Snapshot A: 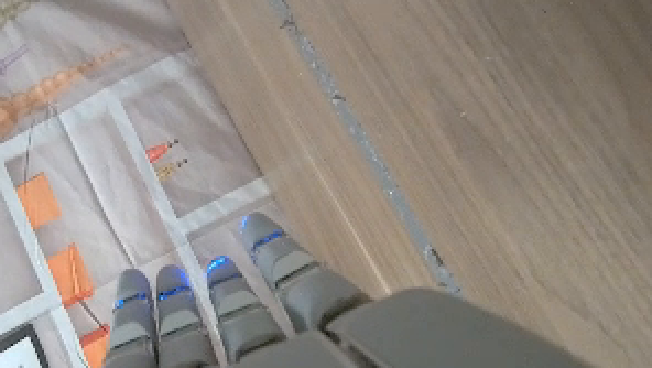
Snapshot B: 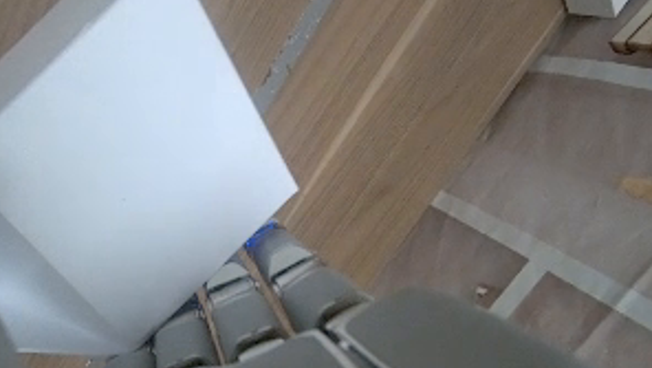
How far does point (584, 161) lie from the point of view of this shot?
~53.5 centimetres
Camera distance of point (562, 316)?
~48.2 centimetres
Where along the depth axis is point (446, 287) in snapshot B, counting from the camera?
~55.2 centimetres
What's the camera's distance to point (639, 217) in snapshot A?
~20.8 centimetres
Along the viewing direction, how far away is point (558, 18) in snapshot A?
~19.9 centimetres
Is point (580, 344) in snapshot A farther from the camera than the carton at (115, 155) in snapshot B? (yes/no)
yes
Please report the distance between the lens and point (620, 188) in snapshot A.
~20.9 centimetres
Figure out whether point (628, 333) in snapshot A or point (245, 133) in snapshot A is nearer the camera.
point (628, 333) in snapshot A
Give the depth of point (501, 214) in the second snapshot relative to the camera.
~55.6 centimetres
